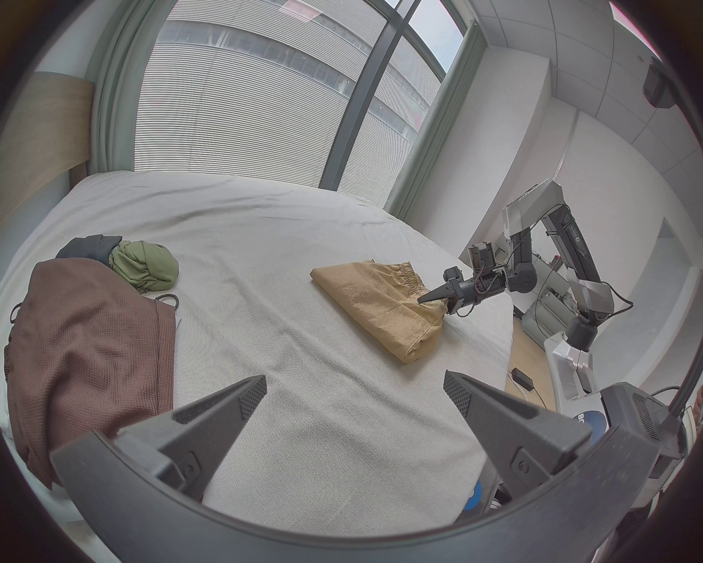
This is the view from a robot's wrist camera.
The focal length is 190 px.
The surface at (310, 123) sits 1084 mm from the camera.
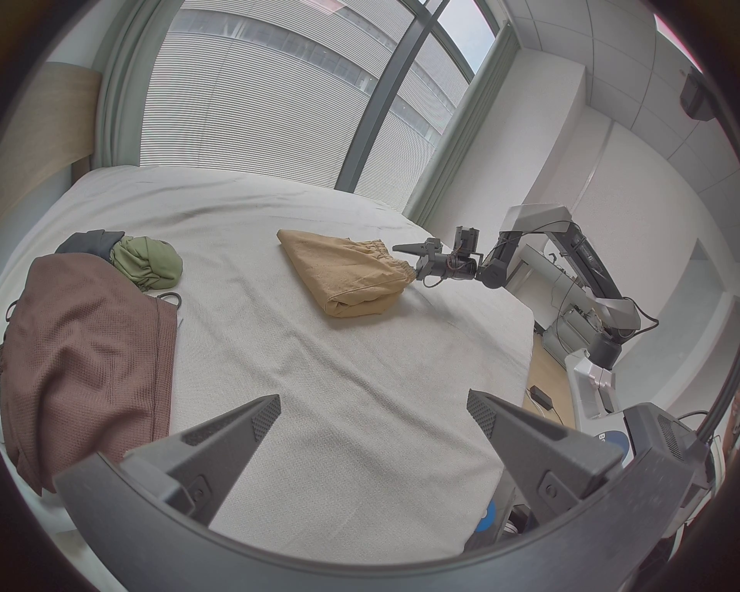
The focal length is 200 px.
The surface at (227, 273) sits 296 mm from the camera.
